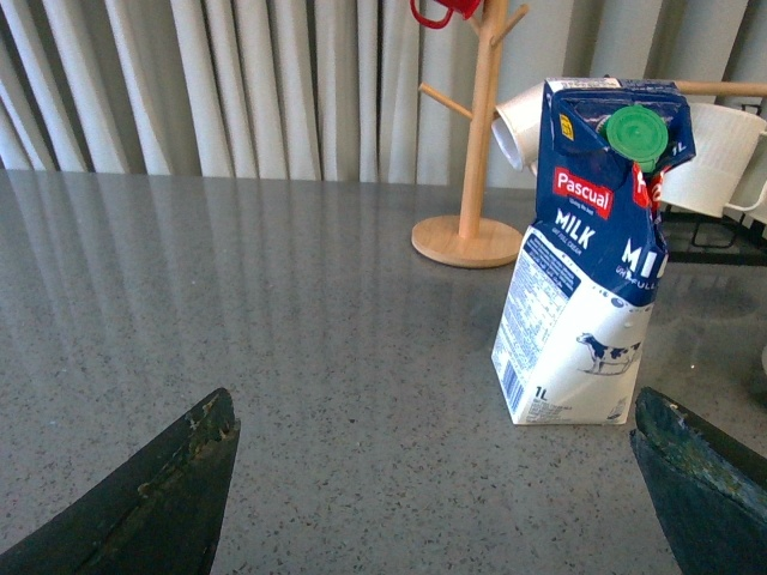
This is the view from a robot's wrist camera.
To bring the camera into contact with one of the wooden mug tree or the green cap at column 638, row 132, which needs less travel? the green cap
When the wooden mug tree is pulled away from the green cap at column 638, row 132, which side of the wooden mug tree goes first, right or left? left
To make 'the wooden mug tree is ___ the camera than the green cap at column 638, row 132' false, which would you put in the blank, farther from or closer to? closer to
Which side of the green cap at column 638, row 132 do I nudge, left or right, so it ends up farther from the middle of the image? left
Which direction in the camera image, left or right, would you advise sending the gripper so it ends up farther from the wooden mug tree? left
